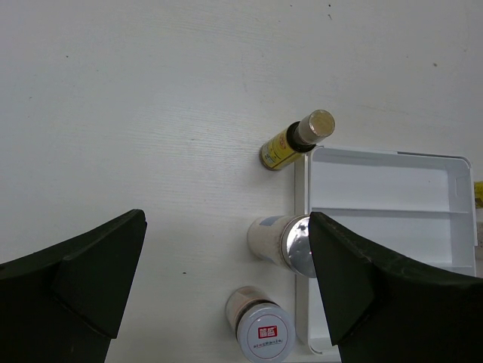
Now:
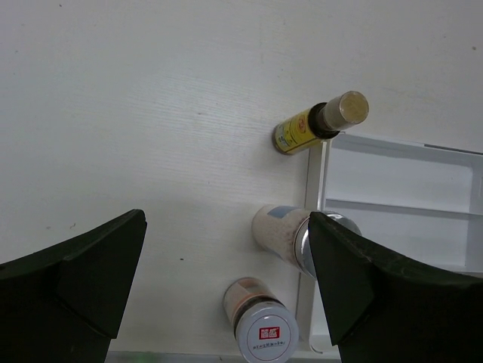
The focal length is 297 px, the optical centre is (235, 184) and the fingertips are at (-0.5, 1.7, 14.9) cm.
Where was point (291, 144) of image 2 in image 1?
[276, 160]
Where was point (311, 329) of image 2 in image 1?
[309, 330]
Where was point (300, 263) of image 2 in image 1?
[288, 262]
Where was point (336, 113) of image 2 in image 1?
[308, 129]
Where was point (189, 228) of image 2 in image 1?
[190, 244]
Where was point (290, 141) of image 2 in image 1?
[275, 157]
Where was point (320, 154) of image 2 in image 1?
[303, 167]
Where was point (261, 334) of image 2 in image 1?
[260, 334]
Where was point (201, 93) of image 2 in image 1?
[193, 121]
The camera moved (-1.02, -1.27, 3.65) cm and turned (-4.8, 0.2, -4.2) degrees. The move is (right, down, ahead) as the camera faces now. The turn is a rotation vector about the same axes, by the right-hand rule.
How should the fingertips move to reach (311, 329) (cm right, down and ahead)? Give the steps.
In image 1: (309, 330)
Lens distortion: small
Without the rotation = (309, 330) rotated by (4.8, -0.2, 4.2) degrees = (296, 305)
Parallax in y = 305 - 329 = -24 px
Pixels from centre = 305 - 184 = 121 px
Depth = (focal length * move down - pixels from centre * move ahead) / parallax = (297 * (-1.27) - 121 * 3.65) / (-24) = (-377.19 - 441.65) / (-24) = -818.84 / (-24) = 34.1 cm
Right of the camera ≈ 8.7 cm
Down from the camera ≈ 16.8 cm
Offset = (right, down, depth) - fingertips = (8.7, 16.8, 34.1) - (-0.5, 1.7, 14.9) = (9.2, 15.1, 19.2) cm
Is that point where the fingertips would close? no
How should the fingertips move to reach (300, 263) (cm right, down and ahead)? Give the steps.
In image 1: (288, 262)
Lens distortion: small
Without the rotation = (288, 262) rotated by (4.8, -0.2, 4.2) degrees = (281, 239)
Parallax in y = 239 - 263 = -24 px
Pixels from centre = 239 - 184 = 55 px
Depth = (focal length * move down - pixels from centre * move ahead) / parallax = (297 * (-1.27) - 55 * 3.65) / (-24) = (-377.19 - 200.75) / (-24) = -577.94 / (-24) = 24.1 cm
Right of the camera = (x - centre x) * depth / focal length = (300 - 235) * 24.1 / 297 = 5.3 cm
Down from the camera = (y - centre y) * depth / focal length = (263 - 184) * 24.1 / 297 = 6.4 cm
Offset = (right, down, depth) - fingertips = (5.3, 6.4, 24.1) - (-0.5, 1.7, 14.9) = (5.8, 4.7, 9.2) cm
Is that point where the fingertips would close? no
